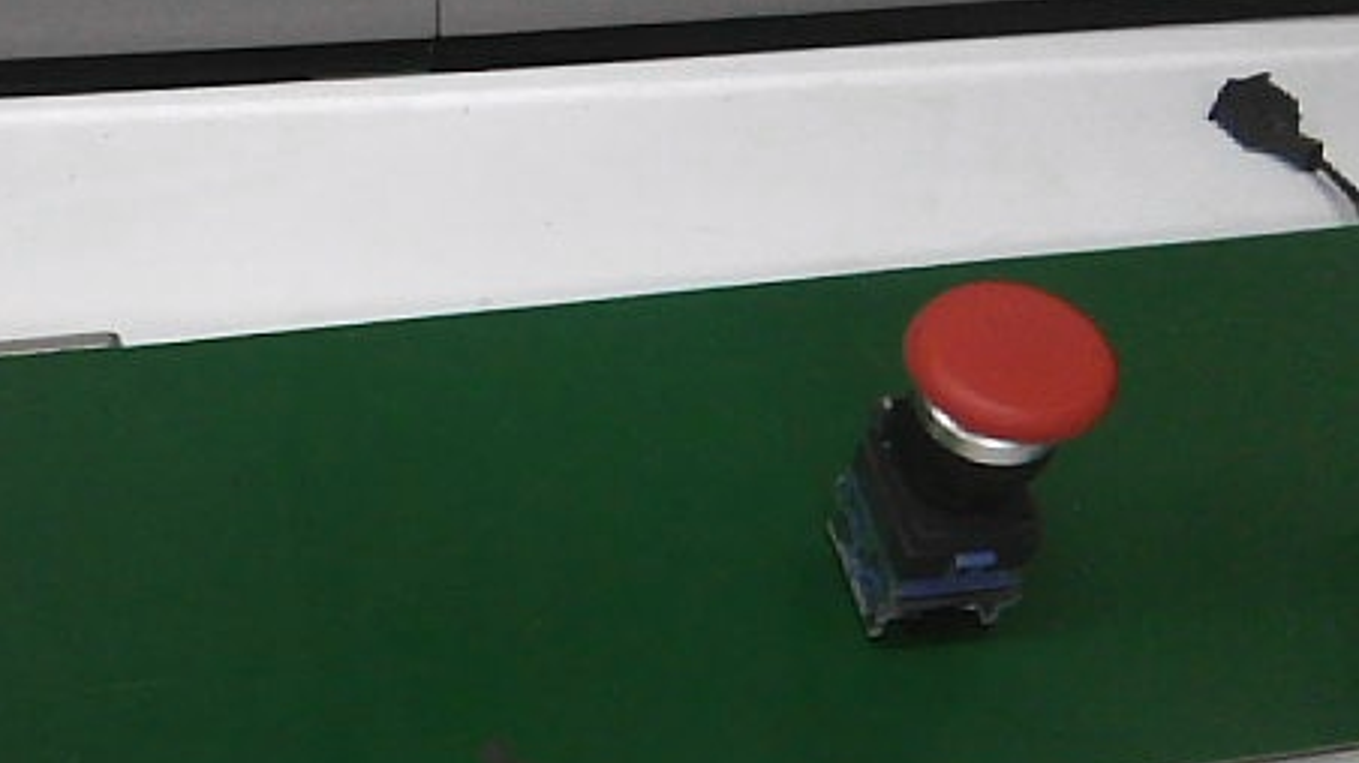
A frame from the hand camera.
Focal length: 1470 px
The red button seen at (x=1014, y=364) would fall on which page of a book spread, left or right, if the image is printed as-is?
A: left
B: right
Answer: B
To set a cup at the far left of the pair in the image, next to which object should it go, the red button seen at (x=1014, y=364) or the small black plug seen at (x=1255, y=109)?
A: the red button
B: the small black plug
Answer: A
